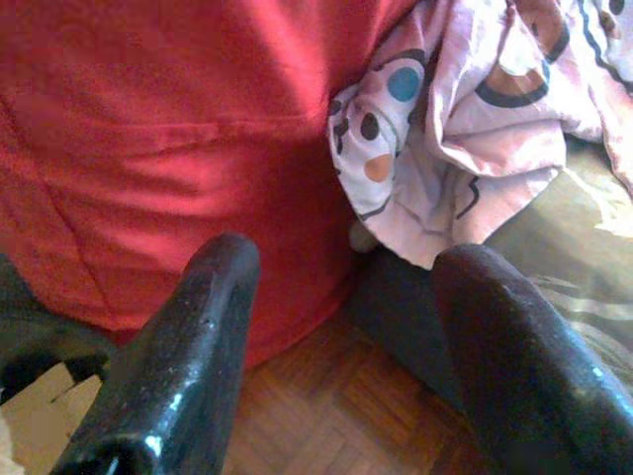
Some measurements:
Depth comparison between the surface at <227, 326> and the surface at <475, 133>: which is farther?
Farther: the surface at <475, 133>
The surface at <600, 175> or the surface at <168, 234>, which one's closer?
The surface at <168, 234> is nearer.
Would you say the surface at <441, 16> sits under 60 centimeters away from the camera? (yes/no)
yes
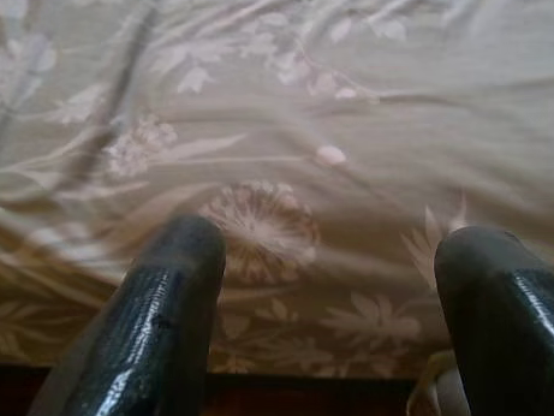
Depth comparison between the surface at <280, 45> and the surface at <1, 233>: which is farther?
Farther: the surface at <280, 45>
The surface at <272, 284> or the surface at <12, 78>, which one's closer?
The surface at <272, 284> is nearer.
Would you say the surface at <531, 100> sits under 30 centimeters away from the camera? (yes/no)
no
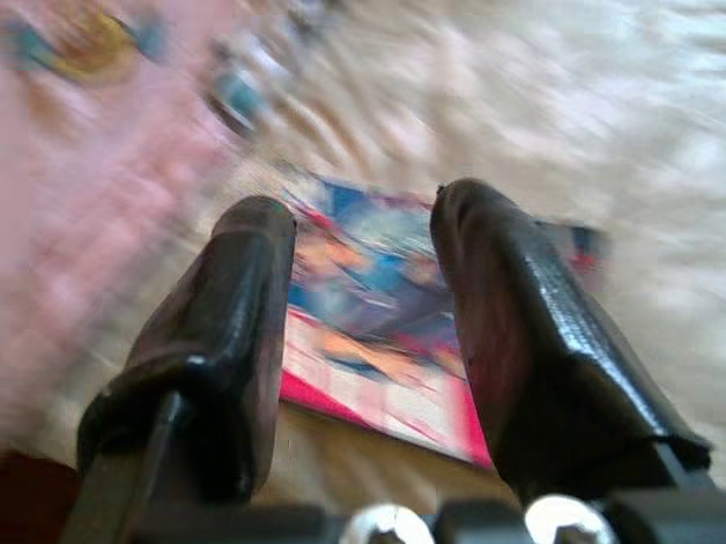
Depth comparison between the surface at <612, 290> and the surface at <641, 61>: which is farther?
Farther: the surface at <641, 61>
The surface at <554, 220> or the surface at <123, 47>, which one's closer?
The surface at <554, 220> is nearer.
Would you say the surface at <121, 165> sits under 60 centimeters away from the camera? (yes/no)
yes
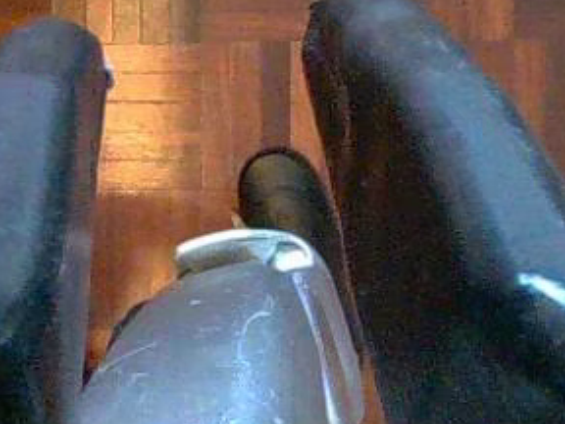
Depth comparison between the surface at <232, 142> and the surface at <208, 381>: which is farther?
Farther: the surface at <232, 142>
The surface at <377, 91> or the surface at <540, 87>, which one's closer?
The surface at <377, 91> is nearer.
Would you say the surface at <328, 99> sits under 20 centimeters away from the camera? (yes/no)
yes
